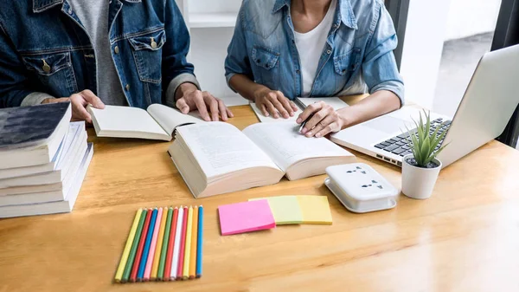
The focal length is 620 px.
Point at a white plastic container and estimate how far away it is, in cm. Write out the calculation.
Location: (361, 188)
Edges: (326, 172), (395, 202)
Size in pixels = sqrt((395 - 326)^2 + (202 - 172)^2) = 75 px
True size ≈ 14.8 cm
Depth = focal length * true size / size in pixels = 620 * 14.8 / 75 = 122.3 cm
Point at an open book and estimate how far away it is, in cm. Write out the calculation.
Location: (248, 156)
Edges: (172, 158), (352, 154)
Size in pixels = sqrt((352 - 172)^2 + (158 - 154)^2) = 180 px
True size ≈ 38.5 cm
Depth = focal length * true size / size in pixels = 620 * 38.5 / 180 = 132.6 cm
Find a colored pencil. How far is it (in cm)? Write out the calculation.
Location: (164, 245)
Edges: (158, 280), (170, 207)
Size in pixels = sqrt((170 - 158)^2 + (280 - 207)^2) = 74 px
True size ≈ 12.2 cm
Depth = focal length * true size / size in pixels = 620 * 12.2 / 74 = 102.2 cm
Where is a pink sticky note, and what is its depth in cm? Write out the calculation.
Location: (246, 217)
Edges: (220, 219), (272, 215)
Size in pixels = sqrt((272 - 220)^2 + (219 - 215)^2) = 52 px
True size ≈ 10.0 cm
Depth = focal length * true size / size in pixels = 620 * 10.0 / 52 = 119.2 cm
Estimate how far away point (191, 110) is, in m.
1.629
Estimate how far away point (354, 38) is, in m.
1.789
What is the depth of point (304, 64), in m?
1.868
